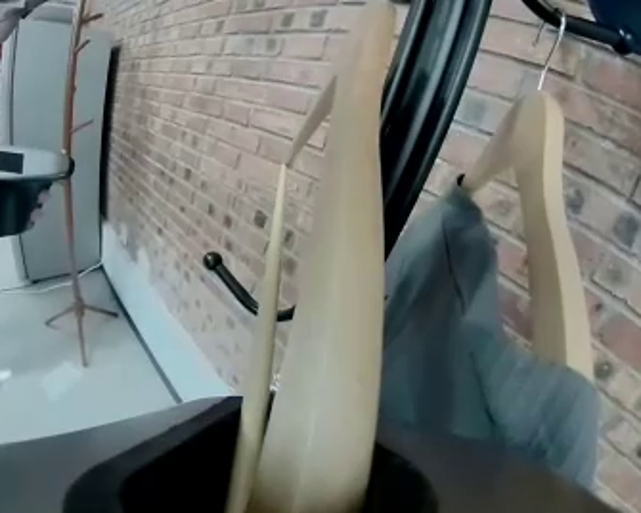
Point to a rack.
454,20
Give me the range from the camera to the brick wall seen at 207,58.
724 mm
